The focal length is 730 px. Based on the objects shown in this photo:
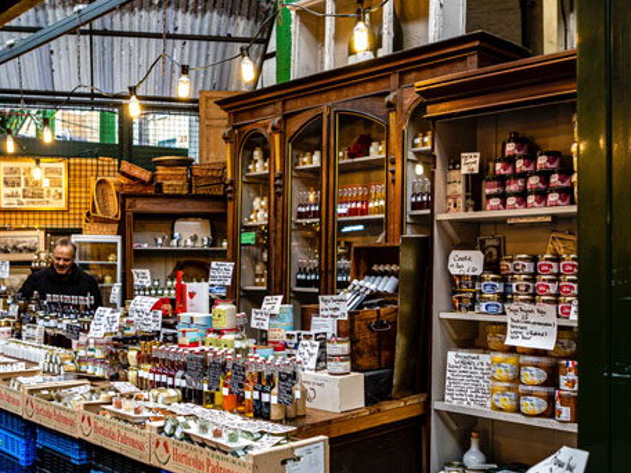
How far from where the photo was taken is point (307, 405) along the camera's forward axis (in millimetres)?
3185

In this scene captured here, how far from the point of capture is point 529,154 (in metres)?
3.19

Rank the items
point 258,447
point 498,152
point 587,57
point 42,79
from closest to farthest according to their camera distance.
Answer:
point 587,57, point 258,447, point 498,152, point 42,79

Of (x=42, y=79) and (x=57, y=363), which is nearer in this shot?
(x=57, y=363)

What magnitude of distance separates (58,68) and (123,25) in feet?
3.52

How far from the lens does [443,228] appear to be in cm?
342

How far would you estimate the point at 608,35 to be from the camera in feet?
6.79

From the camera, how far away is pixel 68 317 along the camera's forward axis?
4969mm

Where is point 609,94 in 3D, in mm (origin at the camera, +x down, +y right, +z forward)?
(-399, 827, 2068)

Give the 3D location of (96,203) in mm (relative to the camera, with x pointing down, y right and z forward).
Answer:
(-354, -2389, 7933)

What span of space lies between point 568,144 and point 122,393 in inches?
94.6

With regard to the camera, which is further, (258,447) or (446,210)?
(446,210)

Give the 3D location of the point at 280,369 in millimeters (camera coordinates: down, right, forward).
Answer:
(540, -143, 2959)

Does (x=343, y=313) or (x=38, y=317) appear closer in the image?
(x=343, y=313)

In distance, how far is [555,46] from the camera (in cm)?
468

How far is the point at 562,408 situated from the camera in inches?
114

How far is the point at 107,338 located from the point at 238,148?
8.13ft

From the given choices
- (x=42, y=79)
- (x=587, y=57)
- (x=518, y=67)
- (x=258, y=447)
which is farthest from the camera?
(x=42, y=79)

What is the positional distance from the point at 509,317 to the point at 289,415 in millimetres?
990

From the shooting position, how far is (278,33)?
662 cm

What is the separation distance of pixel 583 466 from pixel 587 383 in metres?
0.23

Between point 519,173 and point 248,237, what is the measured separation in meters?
3.28

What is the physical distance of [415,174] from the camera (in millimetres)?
4784
